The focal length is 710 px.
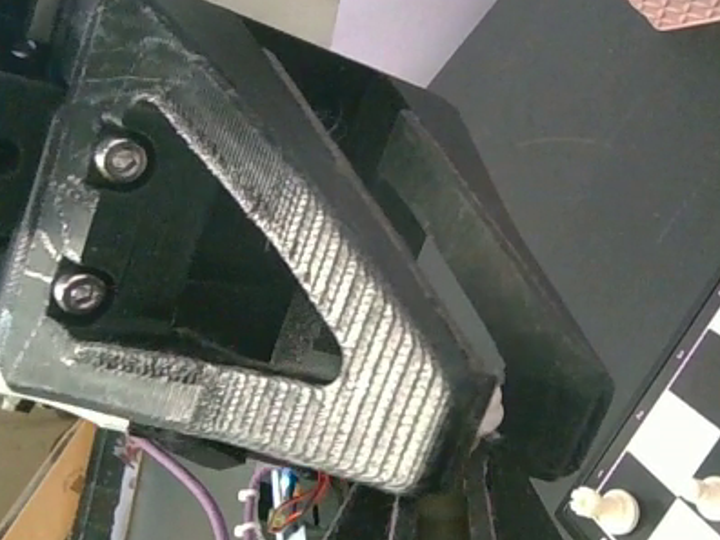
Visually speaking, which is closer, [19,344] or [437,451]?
[437,451]

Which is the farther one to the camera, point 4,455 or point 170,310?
point 4,455

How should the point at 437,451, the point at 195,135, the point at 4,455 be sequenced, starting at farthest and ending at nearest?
the point at 4,455 → the point at 195,135 → the point at 437,451

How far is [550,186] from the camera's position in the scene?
43.2 cm

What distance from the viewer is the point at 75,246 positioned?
0.108 meters

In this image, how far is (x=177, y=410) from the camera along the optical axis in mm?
98

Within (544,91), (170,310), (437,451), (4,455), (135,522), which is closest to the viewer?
(437,451)

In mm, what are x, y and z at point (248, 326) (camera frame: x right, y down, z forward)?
(-21, 11, 141)

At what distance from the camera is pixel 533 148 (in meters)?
0.460

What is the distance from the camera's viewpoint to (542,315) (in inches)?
3.89

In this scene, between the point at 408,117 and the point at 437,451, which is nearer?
the point at 437,451

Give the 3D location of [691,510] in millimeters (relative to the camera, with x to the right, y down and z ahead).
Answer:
(129, 93, 269)

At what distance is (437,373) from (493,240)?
0.127 ft

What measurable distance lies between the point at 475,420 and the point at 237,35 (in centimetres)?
6.4

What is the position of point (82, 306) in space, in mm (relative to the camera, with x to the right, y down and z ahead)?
(-42, 5, 112)

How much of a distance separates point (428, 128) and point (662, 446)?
0.732 ft

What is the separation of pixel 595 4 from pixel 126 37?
0.437 metres

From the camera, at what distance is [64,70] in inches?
4.47

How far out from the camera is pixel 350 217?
8.4 cm

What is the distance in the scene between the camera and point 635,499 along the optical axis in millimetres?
291

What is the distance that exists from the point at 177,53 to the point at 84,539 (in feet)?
2.488

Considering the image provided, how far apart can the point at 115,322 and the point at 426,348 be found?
0.059 m

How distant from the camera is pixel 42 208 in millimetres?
114
